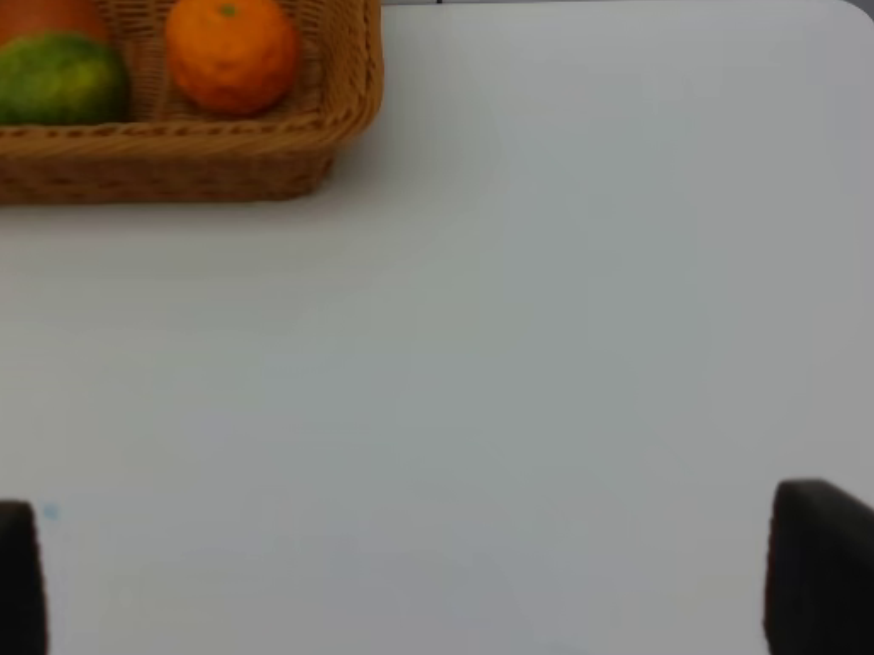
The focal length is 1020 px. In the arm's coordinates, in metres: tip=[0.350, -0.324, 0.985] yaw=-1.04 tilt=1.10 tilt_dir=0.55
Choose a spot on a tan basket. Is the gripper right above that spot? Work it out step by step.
Tan basket: at (116, 157)
Going straight down, the gripper lands: below the image
Gap right in the image ≈ -0.129 m
Gap up in the image ≈ 0.303 m
Image right, in the arm's axes = (cos(yaw), sin(yaw)) = (cos(-1.04), sin(-1.04)) = (0.506, -0.862)
Image up, in the arm's axes = (-sin(yaw), cos(yaw)) = (0.862, 0.506)
Move = gap right × image right + gap up × image up = -0.129 × (0.506, -0.862) + 0.303 × (0.862, 0.506) = (0.196, 0.265) m
Goal = tip + move = (0.350, -0.324) + (0.196, 0.265) = (0.546, -0.059) m
Length of the move = √(0.196² + 0.265²) = 0.330 m
Lined up (within 0.02 m)? 0.330 ≥ 0.02, so no
